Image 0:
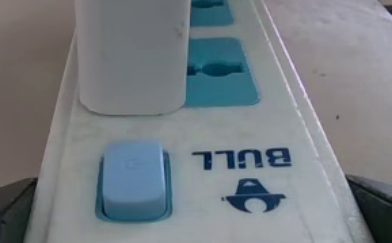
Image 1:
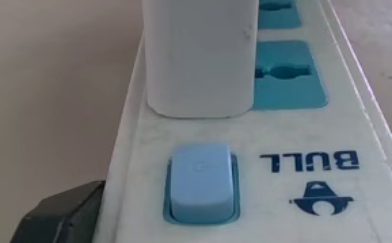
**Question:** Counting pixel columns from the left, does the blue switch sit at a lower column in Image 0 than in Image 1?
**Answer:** yes

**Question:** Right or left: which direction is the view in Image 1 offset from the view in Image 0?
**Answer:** left

